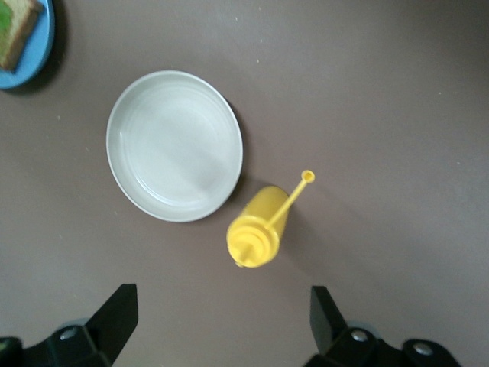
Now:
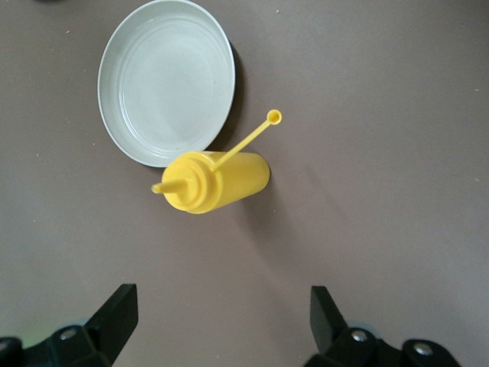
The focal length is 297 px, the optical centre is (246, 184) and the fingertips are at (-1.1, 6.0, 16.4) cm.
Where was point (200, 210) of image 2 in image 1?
[265, 262]
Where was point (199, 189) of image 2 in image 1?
[263, 248]
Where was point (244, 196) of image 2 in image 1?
[283, 231]
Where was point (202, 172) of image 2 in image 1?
[262, 233]
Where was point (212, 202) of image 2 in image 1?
[274, 253]
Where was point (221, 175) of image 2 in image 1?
[274, 229]
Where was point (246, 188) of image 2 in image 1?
[283, 223]
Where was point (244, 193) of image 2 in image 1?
[282, 229]
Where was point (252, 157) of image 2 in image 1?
[272, 191]
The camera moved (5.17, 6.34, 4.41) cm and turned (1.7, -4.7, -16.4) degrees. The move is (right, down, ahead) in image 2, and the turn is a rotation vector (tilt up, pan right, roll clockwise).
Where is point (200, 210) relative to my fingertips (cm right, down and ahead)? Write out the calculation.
Same point in image 1: (265, 262)
Lens distortion: small
Without the rotation = (265, 262) rotated by (-1.7, 4.7, 16.4) degrees = (265, 278)
Parallax in y = 278 - 210 = 68 px
Pixels from centre = 278 - 184 = 94 px
Depth = (focal length × move down - pixels from centre × move ahead) / parallax = (297 × 6.34 - 94 × 4.41) / 68 = (1882.98 - 414.54) / 68 = 1468.44 / 68 = 21.6 cm
Right of the camera = (x - centre x) × depth / focal length = (200 - 246) × 21.6 / 297 = -3.3 cm
Down from the camera = (y - centre y) × depth / focal length = (210 - 184) × 21.6 / 297 = 1.9 cm
Offset = (right, down, depth) - fingertips = (-3.3, 1.9, 21.6) - (-1.1, 6.0, 16.4) = (-2.2, -4.1, 5.2) cm
Would closing now pinch that exact spot? no
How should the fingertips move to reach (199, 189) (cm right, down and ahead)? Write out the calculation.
Same point in image 1: (263, 248)
Lens distortion: small
Without the rotation = (263, 248) rotated by (-1.7, 4.7, 16.4) degrees = (267, 263)
Parallax in y = 263 - 189 = 74 px
Pixels from centre = 263 - 184 = 79 px
Depth = (focal length × move down - pixels from centre × move ahead) / parallax = (297 × 6.34 - 79 × 4.41) / 74 = (1882.98 - 348.39) / 74 = 1534.59 / 74 = 20.7 cm
Right of the camera = (x - centre x) × depth / focal length = (199 - 246) × 20.7 / 297 = -3.3 cm
Down from the camera = (y - centre y) × depth / focal length = (189 - 184) × 20.7 / 297 = 0.3 cm
Offset = (right, down, depth) - fingertips = (-3.3, 0.3, 20.7) - (-1.1, 6.0, 16.4) = (-2.2, -5.7, 4.3) cm
Would closing now pinch that exact spot? no
